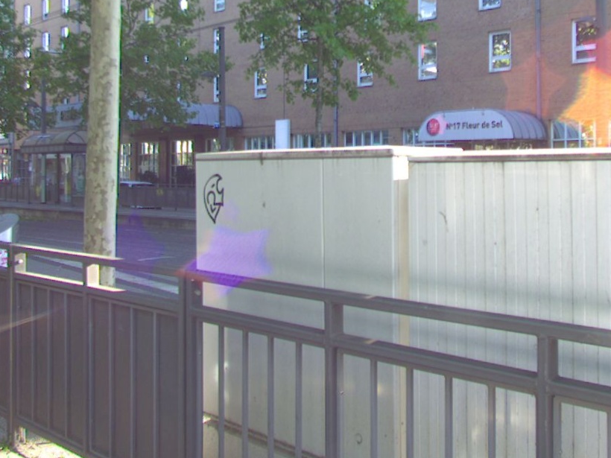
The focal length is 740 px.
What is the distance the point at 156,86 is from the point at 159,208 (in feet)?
21.3

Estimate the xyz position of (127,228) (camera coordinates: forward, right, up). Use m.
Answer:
(23.93, -5.65, 0.04)

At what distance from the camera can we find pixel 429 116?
101ft

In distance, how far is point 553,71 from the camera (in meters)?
29.8

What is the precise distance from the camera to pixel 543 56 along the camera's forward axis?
30.0 meters

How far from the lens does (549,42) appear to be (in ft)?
97.9

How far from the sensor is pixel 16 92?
4225cm

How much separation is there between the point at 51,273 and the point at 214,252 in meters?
5.26

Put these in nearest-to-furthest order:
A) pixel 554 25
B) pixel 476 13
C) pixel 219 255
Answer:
pixel 219 255 < pixel 554 25 < pixel 476 13

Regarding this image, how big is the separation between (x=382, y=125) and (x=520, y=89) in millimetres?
7565

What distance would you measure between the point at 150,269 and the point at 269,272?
217cm

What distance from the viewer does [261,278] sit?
1158 cm

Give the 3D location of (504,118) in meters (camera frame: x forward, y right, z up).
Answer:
(28.51, 7.75, 4.21)

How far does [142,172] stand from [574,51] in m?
32.0

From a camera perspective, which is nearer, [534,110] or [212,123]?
[212,123]

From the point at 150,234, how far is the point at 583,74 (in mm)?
18226

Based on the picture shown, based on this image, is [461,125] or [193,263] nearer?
[193,263]

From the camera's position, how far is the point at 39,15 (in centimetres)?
6173

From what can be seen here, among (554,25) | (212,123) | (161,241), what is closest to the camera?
(161,241)

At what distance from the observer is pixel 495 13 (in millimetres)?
31478

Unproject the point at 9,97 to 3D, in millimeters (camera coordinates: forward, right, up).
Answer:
(39736, -15825, 6877)

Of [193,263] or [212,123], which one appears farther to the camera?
[212,123]

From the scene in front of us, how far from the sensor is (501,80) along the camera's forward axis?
3153 cm
